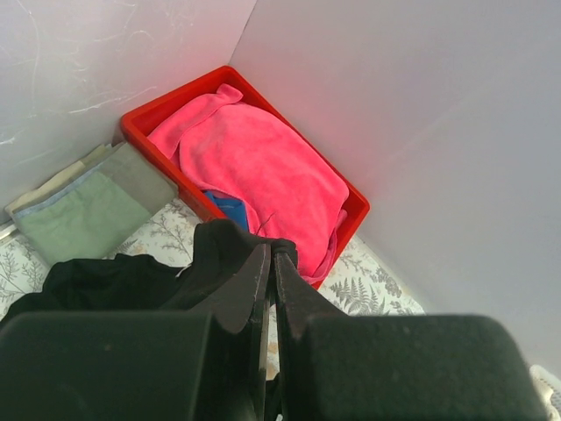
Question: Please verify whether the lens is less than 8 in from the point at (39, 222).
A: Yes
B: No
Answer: B: No

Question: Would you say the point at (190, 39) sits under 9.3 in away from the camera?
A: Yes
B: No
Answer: B: No

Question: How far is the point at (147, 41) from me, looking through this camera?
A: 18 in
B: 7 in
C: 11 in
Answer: A: 18 in

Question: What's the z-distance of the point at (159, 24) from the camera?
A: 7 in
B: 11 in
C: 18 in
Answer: C: 18 in

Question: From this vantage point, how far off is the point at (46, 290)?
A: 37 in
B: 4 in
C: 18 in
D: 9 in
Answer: C: 18 in

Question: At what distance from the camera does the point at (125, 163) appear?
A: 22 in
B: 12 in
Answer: A: 22 in

